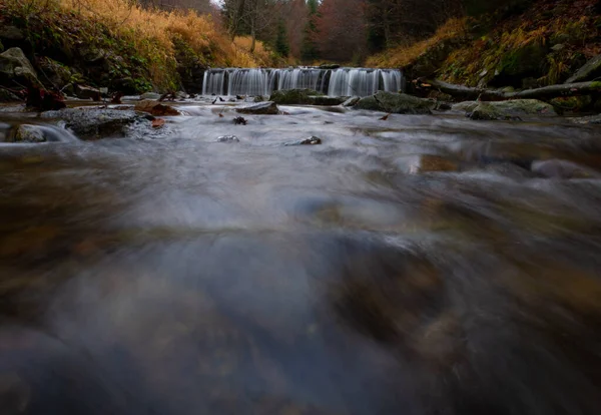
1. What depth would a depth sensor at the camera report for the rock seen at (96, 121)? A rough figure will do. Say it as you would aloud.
Nine feet
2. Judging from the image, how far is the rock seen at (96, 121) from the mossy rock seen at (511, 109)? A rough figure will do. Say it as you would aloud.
Fifteen feet
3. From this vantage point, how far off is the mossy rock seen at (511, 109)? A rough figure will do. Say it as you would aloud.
Sixteen feet
